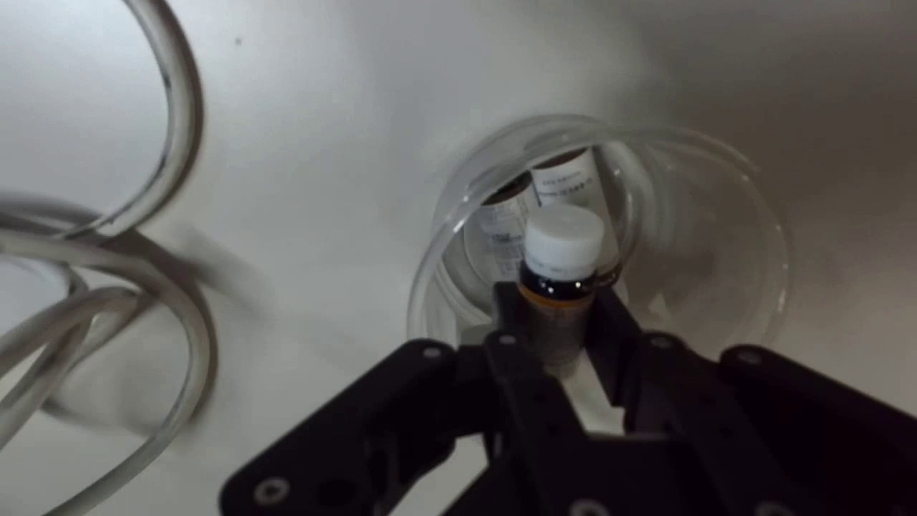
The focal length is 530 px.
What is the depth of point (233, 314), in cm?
22.6
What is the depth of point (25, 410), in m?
0.152
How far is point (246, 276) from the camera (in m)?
0.219
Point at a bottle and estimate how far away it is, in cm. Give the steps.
Position in the image: (564, 230)
Opposite edges: (518, 283), (594, 295)
Apparent size = √((594 − 518)² + (295 − 283)²) = 77 px
Actual size ≈ 2.2 cm
Distance = focal length × actual size ÷ apparent size = 530 × 2.2 ÷ 77 = 15.1 cm
